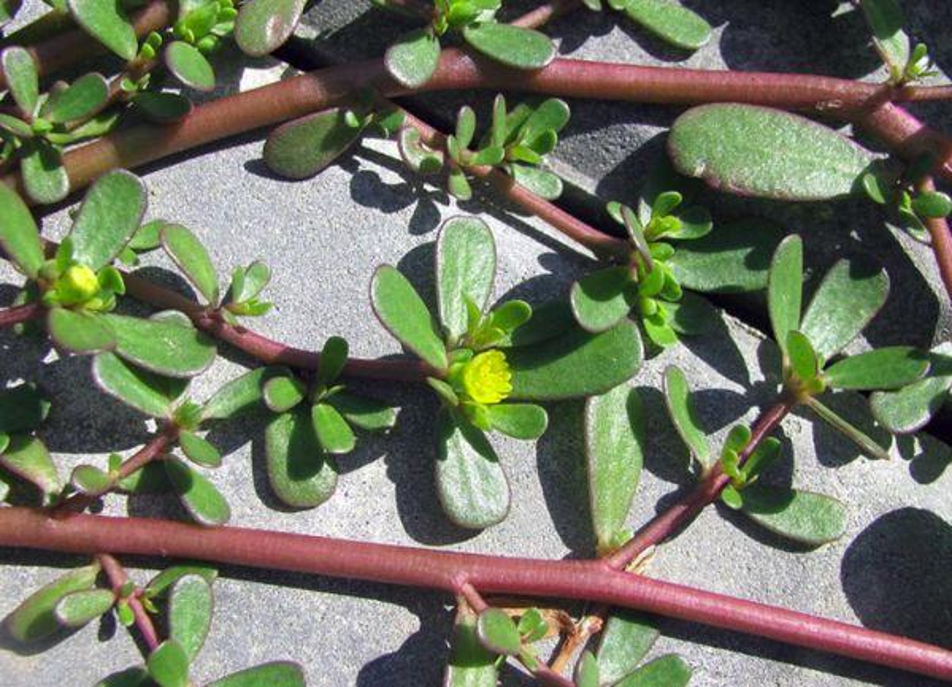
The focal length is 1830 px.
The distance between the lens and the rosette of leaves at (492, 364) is 242 mm.
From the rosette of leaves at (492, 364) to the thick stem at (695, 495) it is 36 mm.
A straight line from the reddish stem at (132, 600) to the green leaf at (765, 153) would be 107 mm long.
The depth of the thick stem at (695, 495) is 253 mm.
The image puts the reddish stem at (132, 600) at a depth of 236 mm.
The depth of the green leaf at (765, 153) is 259 mm.
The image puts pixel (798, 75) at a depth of 265 mm.
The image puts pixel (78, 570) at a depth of 238 mm.
